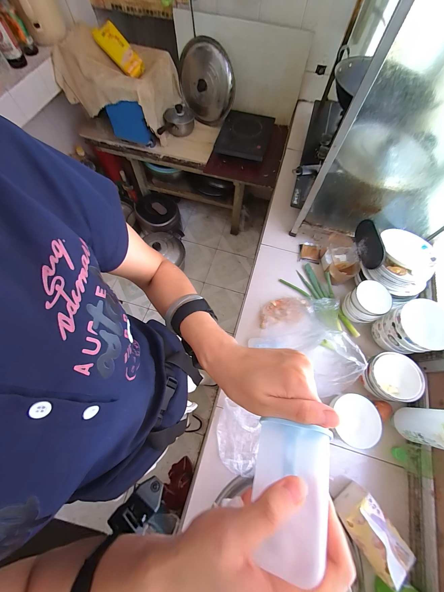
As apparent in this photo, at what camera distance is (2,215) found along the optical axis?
15.8 centimetres

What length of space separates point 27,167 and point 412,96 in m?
0.650

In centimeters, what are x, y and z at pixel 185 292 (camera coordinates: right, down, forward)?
(-5.4, -0.6, 33.7)

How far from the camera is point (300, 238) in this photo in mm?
888

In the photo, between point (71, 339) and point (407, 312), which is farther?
point (407, 312)

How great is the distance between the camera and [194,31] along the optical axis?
1.120 m

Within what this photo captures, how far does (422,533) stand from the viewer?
0.534 m

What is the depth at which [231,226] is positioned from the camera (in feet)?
5.513

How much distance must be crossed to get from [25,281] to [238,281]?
1438mm

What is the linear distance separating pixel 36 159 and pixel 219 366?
24.0 cm

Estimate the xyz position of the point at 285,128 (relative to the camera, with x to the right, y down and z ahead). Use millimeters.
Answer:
(354, -939, 1280)

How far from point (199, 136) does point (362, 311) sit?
128.5 cm

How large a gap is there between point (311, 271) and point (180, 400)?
62.8 centimetres

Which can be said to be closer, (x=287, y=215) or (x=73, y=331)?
(x=73, y=331)

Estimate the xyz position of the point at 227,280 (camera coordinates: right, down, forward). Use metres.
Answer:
(0.039, -0.109, 1.590)

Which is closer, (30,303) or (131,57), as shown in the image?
(30,303)

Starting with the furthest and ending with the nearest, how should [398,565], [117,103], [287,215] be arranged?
[117,103]
[287,215]
[398,565]

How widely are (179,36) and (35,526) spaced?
5.914 feet

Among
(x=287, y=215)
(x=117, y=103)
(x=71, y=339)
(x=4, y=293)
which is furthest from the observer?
(x=117, y=103)

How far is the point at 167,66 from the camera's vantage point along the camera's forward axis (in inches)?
47.82

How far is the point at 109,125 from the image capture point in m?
1.211

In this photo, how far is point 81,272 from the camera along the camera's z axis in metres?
0.196

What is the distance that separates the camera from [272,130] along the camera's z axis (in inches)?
48.98
